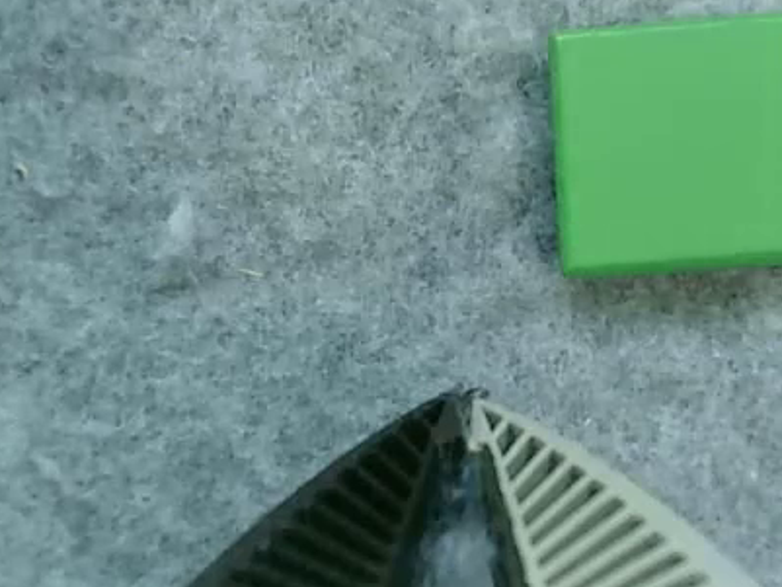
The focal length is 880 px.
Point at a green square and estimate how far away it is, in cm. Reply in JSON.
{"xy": [681, 141], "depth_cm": 12.2}
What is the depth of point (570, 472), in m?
0.106
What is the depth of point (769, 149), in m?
0.121
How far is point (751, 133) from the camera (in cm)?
12.1
